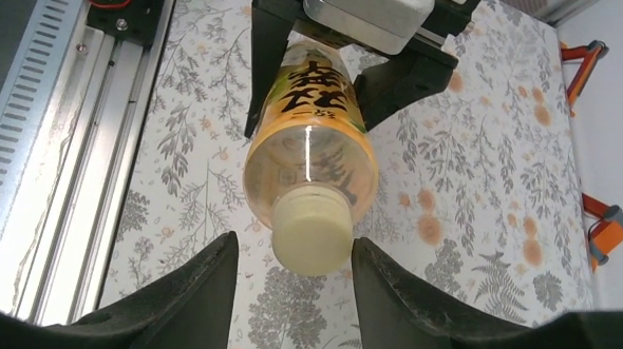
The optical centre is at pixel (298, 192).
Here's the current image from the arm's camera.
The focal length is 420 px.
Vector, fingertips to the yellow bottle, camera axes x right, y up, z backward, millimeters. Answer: (7, 27, -21)
